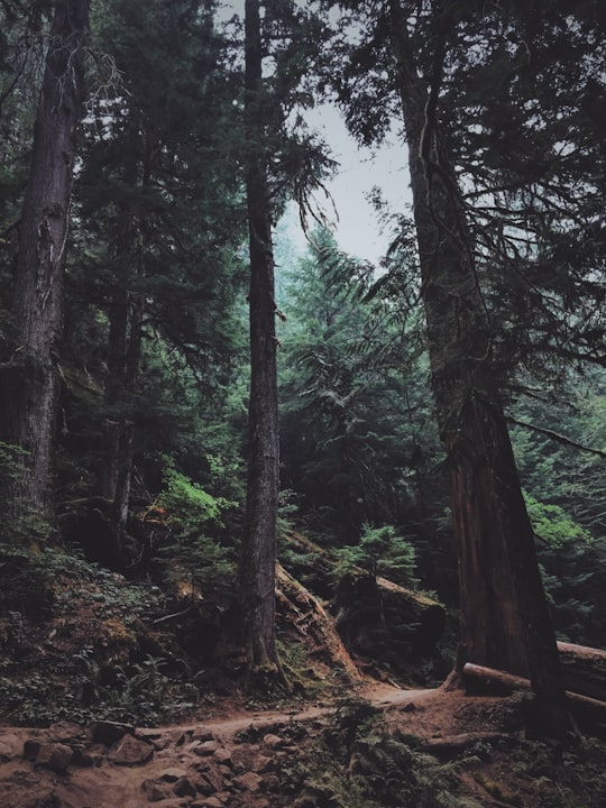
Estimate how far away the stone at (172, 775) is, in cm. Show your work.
Edges: (160, 775), (186, 775)
Real size ≈ 19.1 cm
Apparent size = 186 - 160 = 26 px
Focal length ≈ 460 px
Depth = focal length · real size / apparent size = 460 · 19.1 / 26 = 337.9 cm
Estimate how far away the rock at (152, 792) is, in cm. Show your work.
Edges: (148, 779), (160, 801)
Real size ≈ 17.0 cm
Apparent size = √((160 - 148)² + (801 - 779)²) = 25 px
Depth = focal length · real size / apparent size = 460 · 17.0 / 25 = 312.8 cm
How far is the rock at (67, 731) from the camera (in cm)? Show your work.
Edges: (50, 734), (84, 729)
Real size ≈ 27.3 cm
Apparent size = √((84 - 50)² + (734 - 729)²) = 34 px
Depth = focal length · real size / apparent size = 460 · 27.3 / 34 = 369.4 cm
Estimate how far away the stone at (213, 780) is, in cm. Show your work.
Edges: (210, 766), (210, 795)
Real size ≈ 22.1 cm
Apparent size = 795 - 766 = 29 px
Depth = focal length · real size / apparent size = 460 · 22.1 / 29 = 350.6 cm
